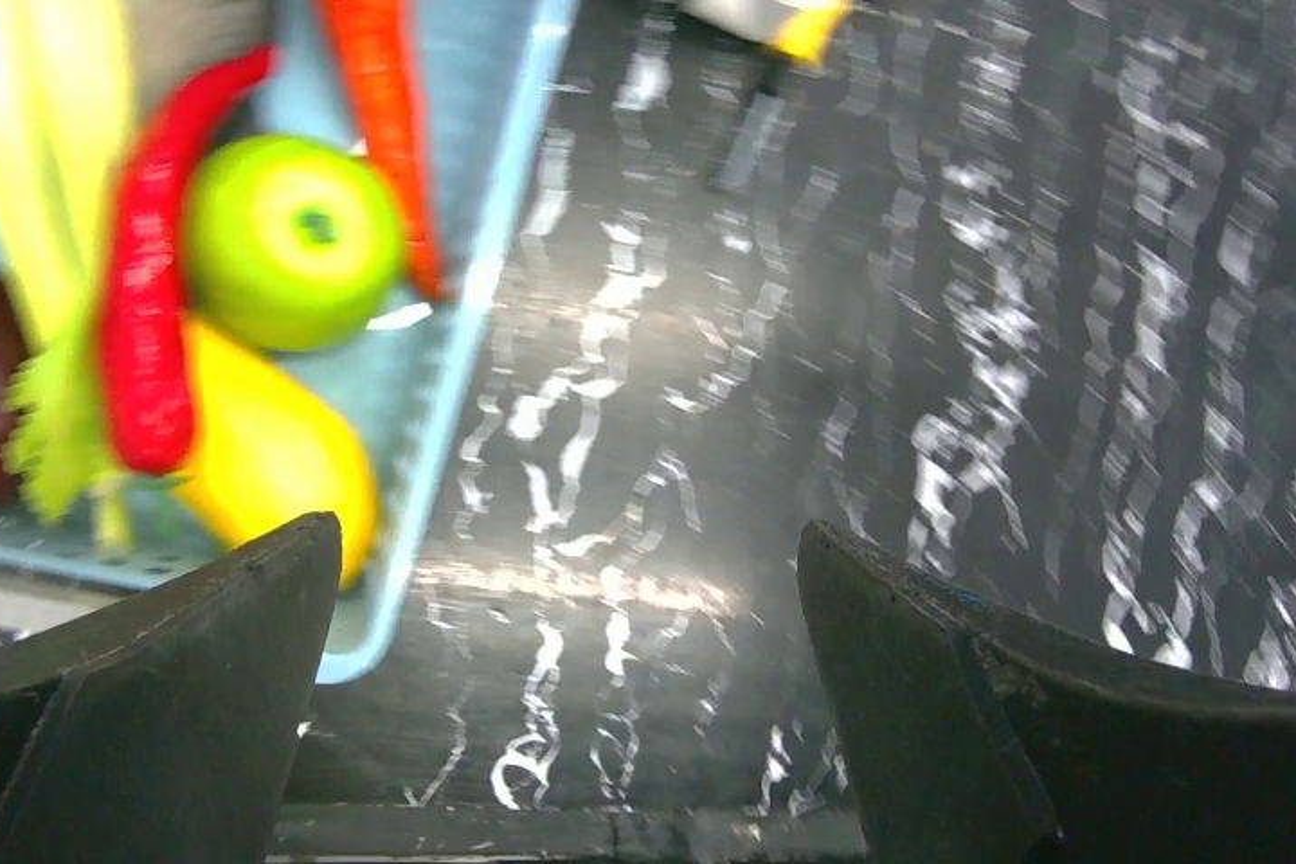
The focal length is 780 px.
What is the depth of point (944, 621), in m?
0.09
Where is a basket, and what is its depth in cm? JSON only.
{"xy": [0, 571], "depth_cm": 24.1}
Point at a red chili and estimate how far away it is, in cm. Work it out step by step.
Pixel: (144, 364)
Endpoints: (124, 465), (209, 67)
Size in the image = sqrt((209 - 124)^2 + (465 - 67)^2) = 407 px
Physical size: about 13.9 cm
Depth = focal length * physical size / size in the image = 780 * 13.9 / 407 = 26.6 cm
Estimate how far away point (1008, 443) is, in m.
0.42
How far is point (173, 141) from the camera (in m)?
0.25
